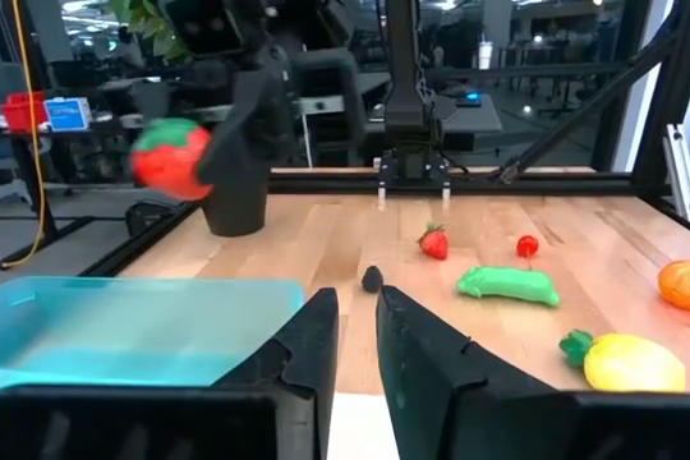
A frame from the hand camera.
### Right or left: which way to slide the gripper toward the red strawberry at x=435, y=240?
right

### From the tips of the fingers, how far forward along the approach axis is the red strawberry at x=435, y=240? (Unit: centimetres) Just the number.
37.1

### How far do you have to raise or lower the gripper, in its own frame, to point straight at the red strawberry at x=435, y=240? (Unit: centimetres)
down: 12.2

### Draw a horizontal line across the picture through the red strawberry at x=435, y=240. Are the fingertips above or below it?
below

